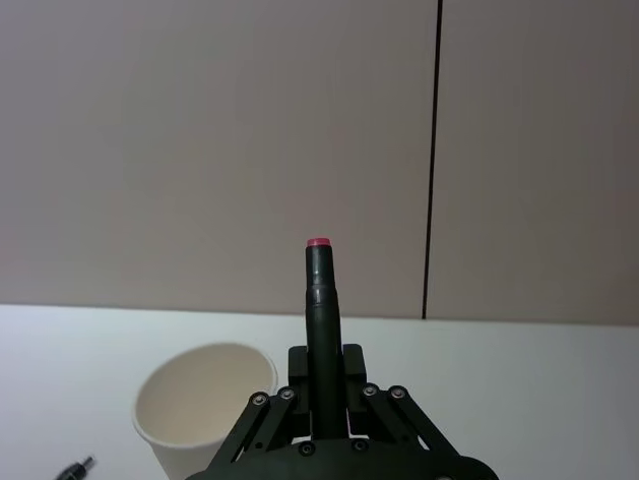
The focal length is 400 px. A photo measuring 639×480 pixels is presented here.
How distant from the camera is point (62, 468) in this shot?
33.5 centimetres

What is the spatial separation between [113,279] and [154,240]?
0.09 metres

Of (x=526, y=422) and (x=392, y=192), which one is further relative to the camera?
(x=392, y=192)

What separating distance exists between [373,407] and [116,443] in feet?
1.03

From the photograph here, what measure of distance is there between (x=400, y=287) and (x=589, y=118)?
248mm

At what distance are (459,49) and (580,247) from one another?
24.0cm

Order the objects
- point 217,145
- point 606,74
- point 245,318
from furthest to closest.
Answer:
point 245,318 > point 217,145 > point 606,74

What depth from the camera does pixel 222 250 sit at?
482mm

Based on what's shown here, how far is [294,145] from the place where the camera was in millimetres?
412

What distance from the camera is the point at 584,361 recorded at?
404mm

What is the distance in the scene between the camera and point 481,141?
1.262 feet

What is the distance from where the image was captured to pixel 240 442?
130 mm

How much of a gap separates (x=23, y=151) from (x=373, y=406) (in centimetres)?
50.6

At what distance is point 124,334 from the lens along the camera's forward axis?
49.2 centimetres

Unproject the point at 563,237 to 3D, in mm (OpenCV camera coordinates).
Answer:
(254, -3, 415)

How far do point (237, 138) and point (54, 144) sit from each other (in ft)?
0.71

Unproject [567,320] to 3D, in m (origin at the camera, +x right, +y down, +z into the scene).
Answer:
(0.285, 0.093, 0.459)

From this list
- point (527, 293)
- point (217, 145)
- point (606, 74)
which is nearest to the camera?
point (606, 74)

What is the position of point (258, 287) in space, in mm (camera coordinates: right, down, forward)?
(-76, 59, 499)

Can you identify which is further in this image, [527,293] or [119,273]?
[119,273]

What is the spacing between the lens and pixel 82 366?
44.4 cm

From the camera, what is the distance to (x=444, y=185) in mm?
409

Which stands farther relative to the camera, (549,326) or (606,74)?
(549,326)
